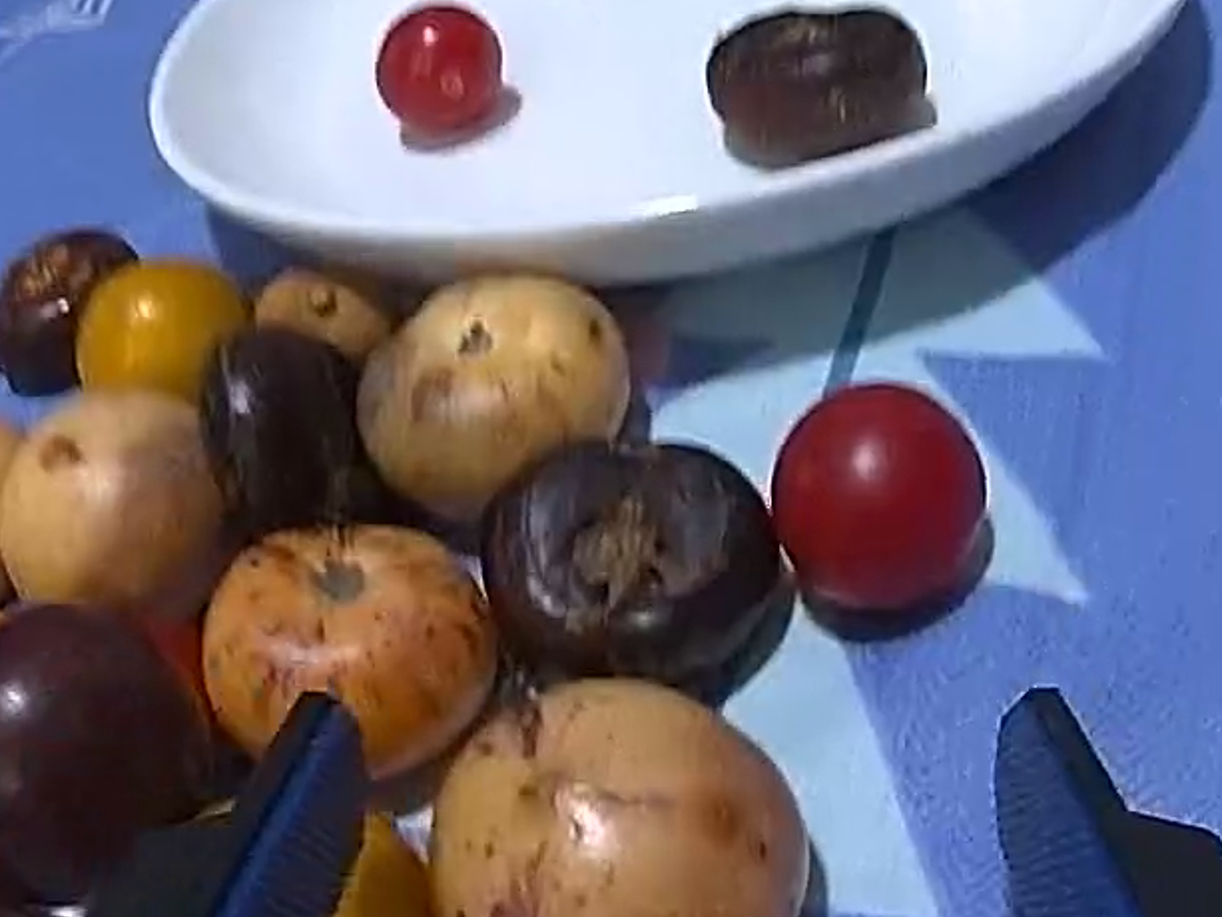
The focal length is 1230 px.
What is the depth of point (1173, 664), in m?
0.16
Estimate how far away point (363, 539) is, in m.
0.17
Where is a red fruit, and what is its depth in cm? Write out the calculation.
Pixel: (882, 485)
Endpoints: (878, 383), (878, 612)
Size in the image = 612 - 383 = 229 px
Real size ≈ 3.1 cm
Depth = focal length * real size / size in the image = 1230 * 3.1 / 229 = 16.7 cm
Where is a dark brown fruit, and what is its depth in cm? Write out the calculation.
Pixel: (628, 557)
Endpoints: (483, 566), (780, 566)
Size in the image = 780 - 483 = 297 px
Real size ≈ 4.1 cm
Depth = focal length * real size / size in the image = 1230 * 4.1 / 297 = 17.0 cm
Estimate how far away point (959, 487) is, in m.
0.16
